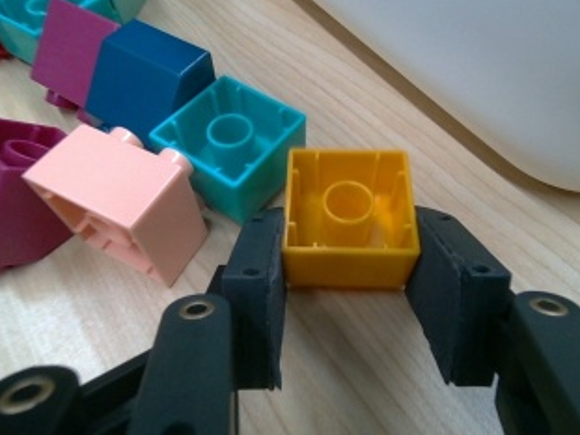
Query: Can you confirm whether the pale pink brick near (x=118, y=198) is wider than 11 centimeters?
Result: no
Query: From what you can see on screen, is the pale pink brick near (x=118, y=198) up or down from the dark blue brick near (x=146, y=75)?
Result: down
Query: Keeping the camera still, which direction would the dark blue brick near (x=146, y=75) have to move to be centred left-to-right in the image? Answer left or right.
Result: right
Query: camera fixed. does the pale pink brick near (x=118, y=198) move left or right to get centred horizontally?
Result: right
